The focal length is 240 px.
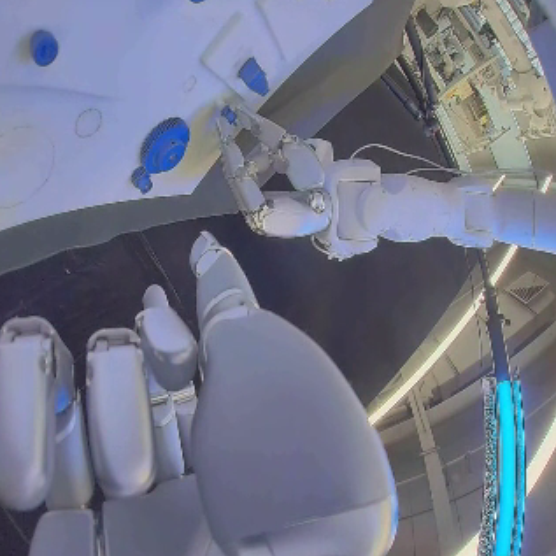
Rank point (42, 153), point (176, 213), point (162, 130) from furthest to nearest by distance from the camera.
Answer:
point (176, 213) > point (162, 130) > point (42, 153)

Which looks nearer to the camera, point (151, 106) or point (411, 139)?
point (151, 106)

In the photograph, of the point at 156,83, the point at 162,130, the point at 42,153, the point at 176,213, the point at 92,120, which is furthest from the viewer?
the point at 176,213

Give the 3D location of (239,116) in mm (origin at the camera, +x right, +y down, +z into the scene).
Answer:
(-40, -162, 271)

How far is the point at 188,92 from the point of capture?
20.4 centimetres

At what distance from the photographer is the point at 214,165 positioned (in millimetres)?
390

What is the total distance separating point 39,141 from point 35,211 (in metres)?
0.07

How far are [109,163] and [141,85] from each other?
2.96 inches

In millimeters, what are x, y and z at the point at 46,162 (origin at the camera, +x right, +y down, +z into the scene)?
(-171, -84, 119)

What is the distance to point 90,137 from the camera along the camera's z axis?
0.479 feet

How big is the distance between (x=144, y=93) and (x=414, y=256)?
1050mm

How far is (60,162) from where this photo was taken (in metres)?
0.13

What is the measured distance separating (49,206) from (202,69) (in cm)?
17.8

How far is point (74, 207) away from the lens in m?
0.18

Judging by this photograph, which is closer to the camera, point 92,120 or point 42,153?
point 42,153

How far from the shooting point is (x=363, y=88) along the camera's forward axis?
1.999 feet

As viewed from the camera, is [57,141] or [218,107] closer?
[57,141]

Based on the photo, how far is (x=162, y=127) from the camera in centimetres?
21.0

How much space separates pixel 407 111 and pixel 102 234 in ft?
2.80

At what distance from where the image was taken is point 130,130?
0.18m

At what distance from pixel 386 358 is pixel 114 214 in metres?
1.13

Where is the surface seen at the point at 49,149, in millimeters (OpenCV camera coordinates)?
(-163, -89, 116)

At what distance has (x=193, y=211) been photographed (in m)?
0.49
